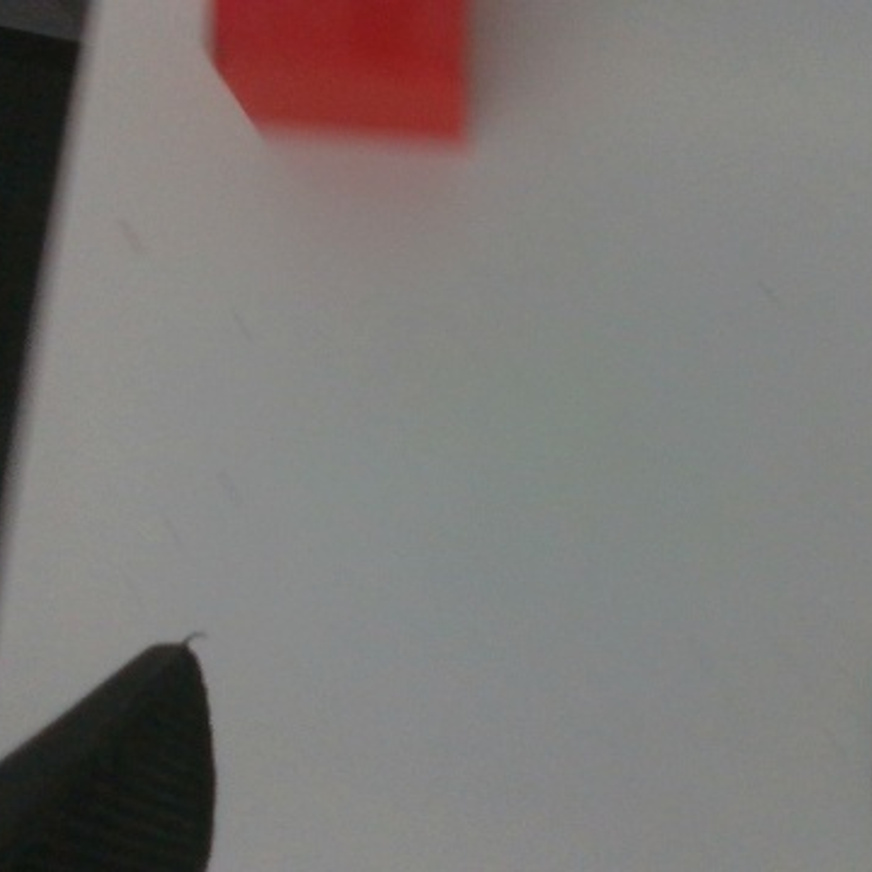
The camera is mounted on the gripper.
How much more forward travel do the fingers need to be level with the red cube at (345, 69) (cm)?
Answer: 14.0 centimetres.
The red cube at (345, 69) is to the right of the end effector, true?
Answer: Nope.
